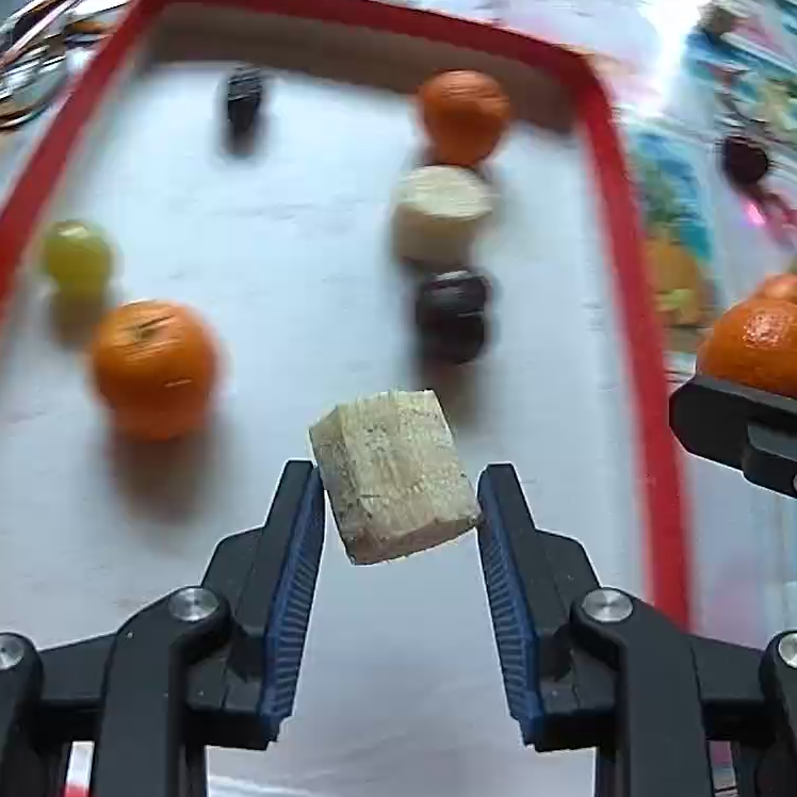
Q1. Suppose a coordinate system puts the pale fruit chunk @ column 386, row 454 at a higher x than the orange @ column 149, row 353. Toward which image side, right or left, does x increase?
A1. Right

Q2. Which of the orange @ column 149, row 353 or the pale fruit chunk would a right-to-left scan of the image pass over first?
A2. The pale fruit chunk

